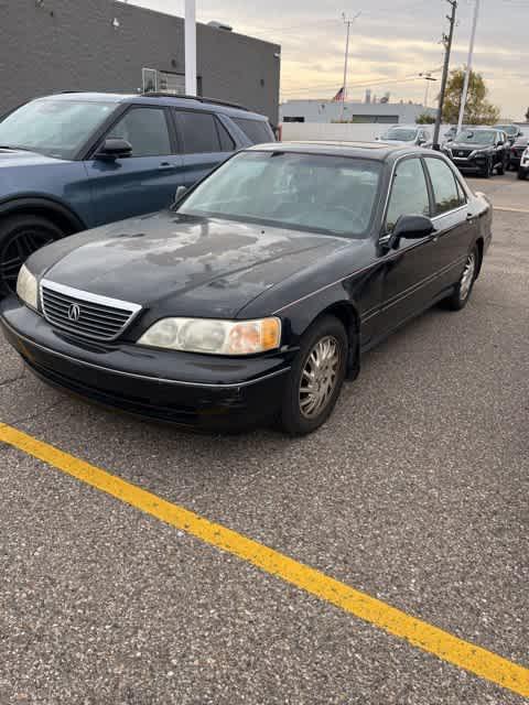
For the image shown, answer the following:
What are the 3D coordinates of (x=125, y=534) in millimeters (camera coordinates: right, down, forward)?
(-594, 777, 2520)

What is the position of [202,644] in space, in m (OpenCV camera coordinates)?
(-0.21, 0.99, 2.01)

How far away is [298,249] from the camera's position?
11.2 ft

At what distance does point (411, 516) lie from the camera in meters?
2.75

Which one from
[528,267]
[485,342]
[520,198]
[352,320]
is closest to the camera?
[352,320]

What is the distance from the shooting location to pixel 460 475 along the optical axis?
10.2 ft

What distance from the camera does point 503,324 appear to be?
5707mm

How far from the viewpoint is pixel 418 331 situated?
539 cm

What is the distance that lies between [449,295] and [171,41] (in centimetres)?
2241

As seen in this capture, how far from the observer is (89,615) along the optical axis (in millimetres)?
2104

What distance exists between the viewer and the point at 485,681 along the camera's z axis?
1.93 meters

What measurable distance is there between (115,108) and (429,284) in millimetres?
3317

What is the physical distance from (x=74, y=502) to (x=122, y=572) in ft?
1.74

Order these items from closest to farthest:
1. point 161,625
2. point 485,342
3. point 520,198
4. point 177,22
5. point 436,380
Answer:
1. point 161,625
2. point 436,380
3. point 485,342
4. point 520,198
5. point 177,22

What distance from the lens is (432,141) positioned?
37.7 m

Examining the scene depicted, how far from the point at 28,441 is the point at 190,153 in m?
4.05

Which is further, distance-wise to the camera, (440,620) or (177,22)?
(177,22)

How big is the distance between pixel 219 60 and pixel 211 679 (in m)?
28.8

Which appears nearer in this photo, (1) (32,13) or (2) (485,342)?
(2) (485,342)

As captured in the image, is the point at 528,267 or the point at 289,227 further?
the point at 528,267

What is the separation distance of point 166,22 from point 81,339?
2426 centimetres

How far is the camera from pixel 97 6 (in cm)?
2025

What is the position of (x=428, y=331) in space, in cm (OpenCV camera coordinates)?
(150, -20, 540)
